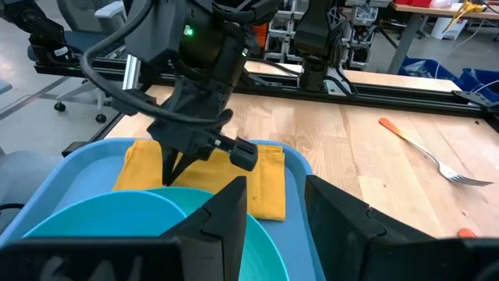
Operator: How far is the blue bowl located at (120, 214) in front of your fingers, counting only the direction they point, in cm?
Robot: About 9.4 centimetres
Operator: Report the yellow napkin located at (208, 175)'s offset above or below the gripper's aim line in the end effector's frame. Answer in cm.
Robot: 11.5 centimetres down
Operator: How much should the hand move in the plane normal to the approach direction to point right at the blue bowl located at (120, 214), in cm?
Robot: 13.0 centimetres to the left; 8.6 centimetres down
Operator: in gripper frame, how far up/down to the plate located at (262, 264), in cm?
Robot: 14.6 centimetres down
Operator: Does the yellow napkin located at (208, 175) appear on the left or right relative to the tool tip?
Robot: Left
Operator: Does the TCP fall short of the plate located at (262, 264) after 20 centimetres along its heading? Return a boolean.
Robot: False
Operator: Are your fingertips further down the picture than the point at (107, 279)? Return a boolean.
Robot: False
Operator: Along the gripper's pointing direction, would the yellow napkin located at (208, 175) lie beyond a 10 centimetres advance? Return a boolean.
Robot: True
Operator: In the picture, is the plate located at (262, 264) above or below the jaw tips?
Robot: Below
